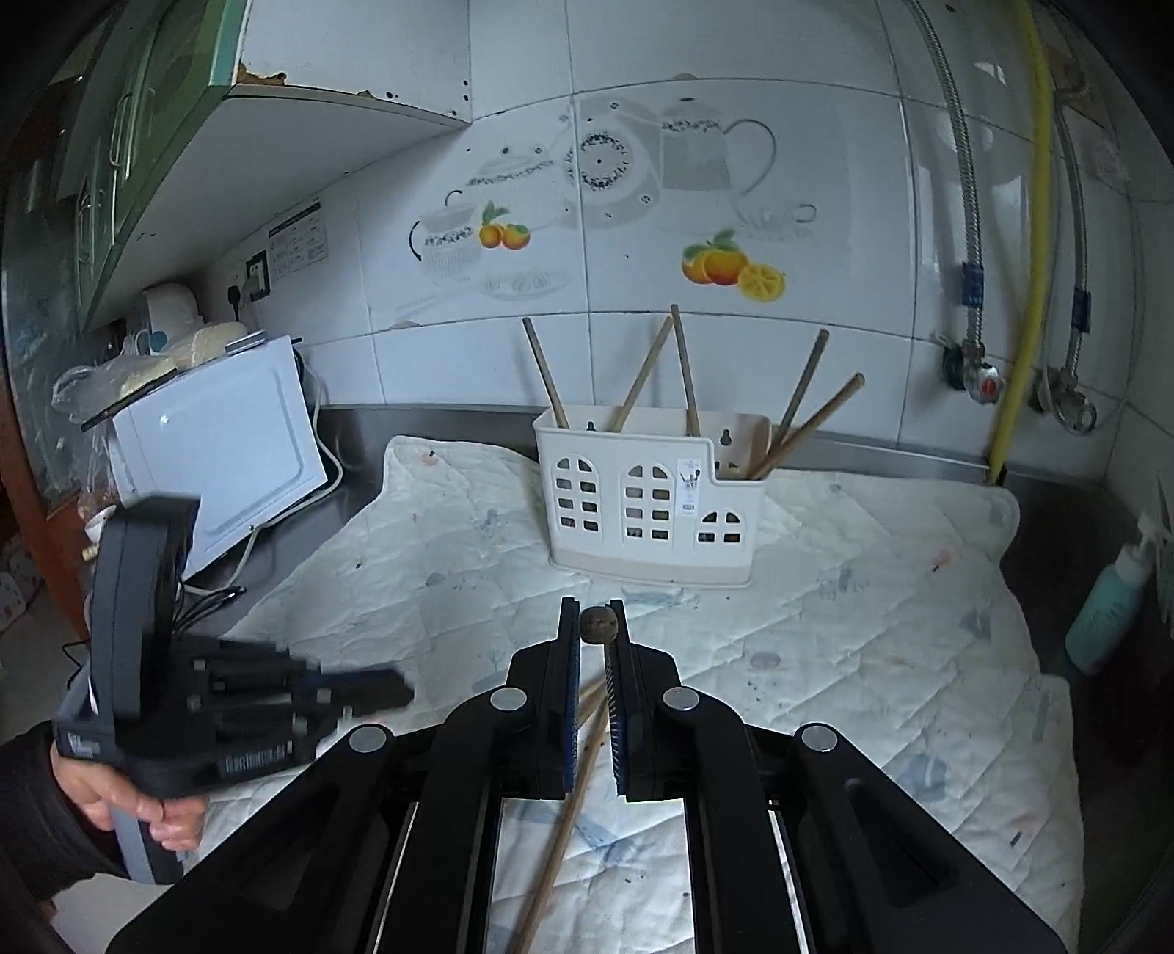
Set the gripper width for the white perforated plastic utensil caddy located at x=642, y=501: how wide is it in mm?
Approx. 185 millimeters.
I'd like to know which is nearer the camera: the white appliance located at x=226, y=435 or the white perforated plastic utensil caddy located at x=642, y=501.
The white perforated plastic utensil caddy.
